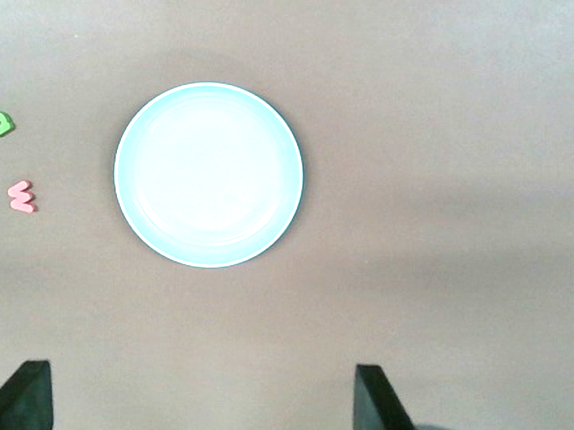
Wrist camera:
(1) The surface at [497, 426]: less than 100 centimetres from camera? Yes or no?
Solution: Yes.
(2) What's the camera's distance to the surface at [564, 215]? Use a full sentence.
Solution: The estimated depth of the surface at [564, 215] from the camera is 59.6 centimetres.
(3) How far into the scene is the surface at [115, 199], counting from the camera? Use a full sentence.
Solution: The camera is separated from the surface at [115, 199] by 56.3 centimetres.
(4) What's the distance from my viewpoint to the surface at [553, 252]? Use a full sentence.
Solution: Looking through the camera, the surface at [553, 252] is about 60.7 centimetres away.
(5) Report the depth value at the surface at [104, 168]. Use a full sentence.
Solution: Judging by eye, the surface at [104, 168] is 55.3 centimetres from the camera.
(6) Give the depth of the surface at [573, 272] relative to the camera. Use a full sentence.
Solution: Measured from the camera, the surface at [573, 272] is 61.5 centimetres away.
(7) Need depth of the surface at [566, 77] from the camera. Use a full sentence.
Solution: In this image, the depth of the surface at [566, 77] is roughly 55.6 centimetres.
